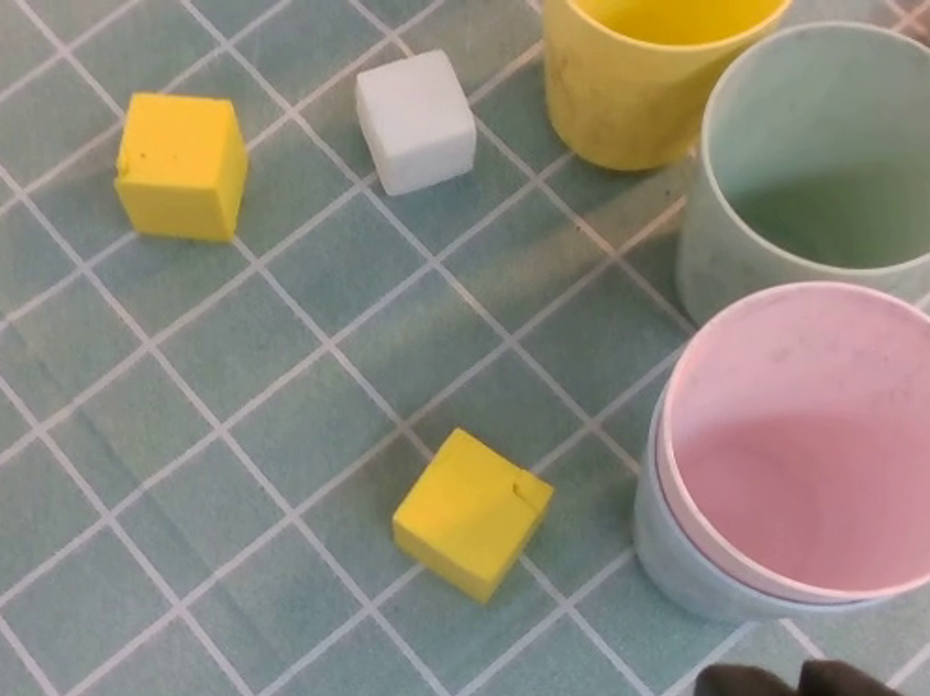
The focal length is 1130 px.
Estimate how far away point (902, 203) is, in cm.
34.7
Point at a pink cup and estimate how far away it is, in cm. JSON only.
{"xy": [801, 401], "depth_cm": 32.2}
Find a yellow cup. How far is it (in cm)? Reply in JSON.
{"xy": [635, 66], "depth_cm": 33.2}
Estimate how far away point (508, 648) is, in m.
0.36
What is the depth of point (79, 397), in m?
0.39
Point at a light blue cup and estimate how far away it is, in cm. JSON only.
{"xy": [818, 167], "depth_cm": 36.6}
